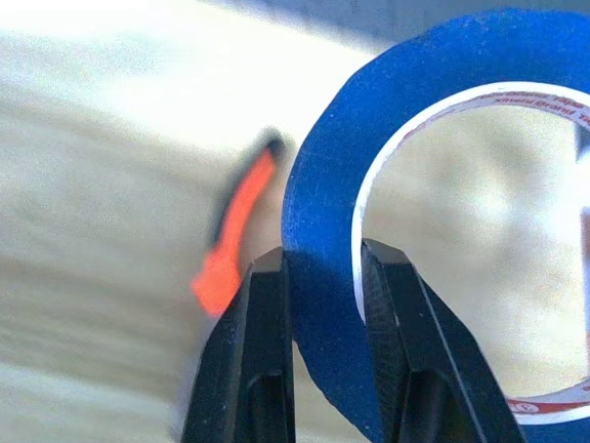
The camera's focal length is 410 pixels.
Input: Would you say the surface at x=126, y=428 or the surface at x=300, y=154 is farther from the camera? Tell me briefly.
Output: The surface at x=126, y=428.
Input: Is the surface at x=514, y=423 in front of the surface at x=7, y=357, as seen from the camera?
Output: Yes.
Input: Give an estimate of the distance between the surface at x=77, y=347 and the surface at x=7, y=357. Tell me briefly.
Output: Straight line: 2.8 centimeters.
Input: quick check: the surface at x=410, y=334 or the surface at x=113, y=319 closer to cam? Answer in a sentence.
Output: It looks like the surface at x=410, y=334 is nearer.
